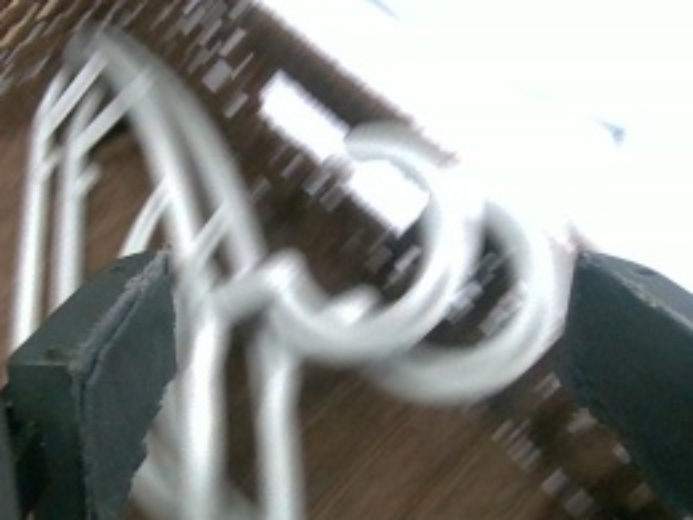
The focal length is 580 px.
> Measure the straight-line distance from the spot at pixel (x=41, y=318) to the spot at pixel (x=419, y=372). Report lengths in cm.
17 centimeters.
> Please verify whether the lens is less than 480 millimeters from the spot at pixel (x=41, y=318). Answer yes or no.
Yes.
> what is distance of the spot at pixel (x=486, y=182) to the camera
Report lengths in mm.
172 millimeters.
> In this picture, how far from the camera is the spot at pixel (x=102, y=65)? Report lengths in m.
0.29 meters.
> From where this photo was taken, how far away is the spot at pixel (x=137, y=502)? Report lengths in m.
0.22 meters.
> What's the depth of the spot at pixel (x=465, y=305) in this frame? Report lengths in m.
0.21 meters.
